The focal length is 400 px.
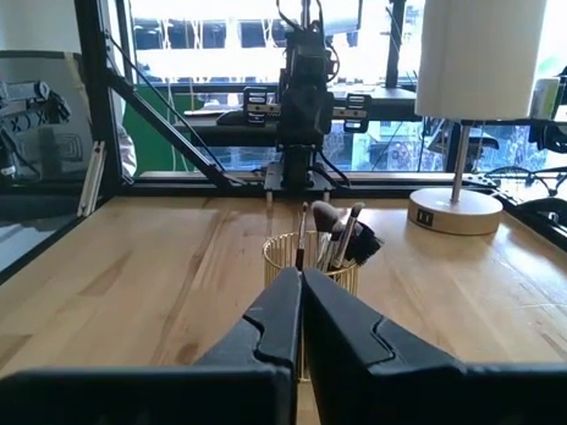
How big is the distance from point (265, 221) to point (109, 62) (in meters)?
0.377

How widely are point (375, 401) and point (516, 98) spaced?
0.594 meters

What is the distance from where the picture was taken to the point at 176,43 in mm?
2651

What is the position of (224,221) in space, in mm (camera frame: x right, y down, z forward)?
(-96, 15, 642)

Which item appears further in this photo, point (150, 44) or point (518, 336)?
point (150, 44)

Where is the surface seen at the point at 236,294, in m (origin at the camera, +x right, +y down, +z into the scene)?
(-0.053, 0.093, 0.446)

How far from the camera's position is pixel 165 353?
1.157 ft

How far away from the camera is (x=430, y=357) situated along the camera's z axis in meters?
0.062

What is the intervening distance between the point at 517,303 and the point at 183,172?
2.097 ft

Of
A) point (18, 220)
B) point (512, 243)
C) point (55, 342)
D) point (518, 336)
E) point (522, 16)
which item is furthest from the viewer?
point (18, 220)

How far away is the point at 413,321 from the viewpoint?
406mm

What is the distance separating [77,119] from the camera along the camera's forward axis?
2.603 feet

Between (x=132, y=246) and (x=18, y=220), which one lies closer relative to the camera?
(x=132, y=246)

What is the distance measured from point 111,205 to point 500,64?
2.118 ft

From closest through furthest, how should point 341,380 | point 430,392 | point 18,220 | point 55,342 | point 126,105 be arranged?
point 430,392 < point 341,380 < point 55,342 < point 18,220 < point 126,105

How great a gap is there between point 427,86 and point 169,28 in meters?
2.502

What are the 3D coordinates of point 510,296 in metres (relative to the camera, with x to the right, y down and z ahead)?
(0.252, 0.093, 0.450)

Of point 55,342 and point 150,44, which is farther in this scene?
point 150,44

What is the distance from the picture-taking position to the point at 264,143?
76.4 centimetres

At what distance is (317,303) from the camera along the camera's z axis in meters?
0.086

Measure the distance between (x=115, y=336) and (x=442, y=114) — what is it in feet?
1.641

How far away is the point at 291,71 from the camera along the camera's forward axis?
23.22 inches

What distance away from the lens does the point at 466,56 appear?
0.534 m
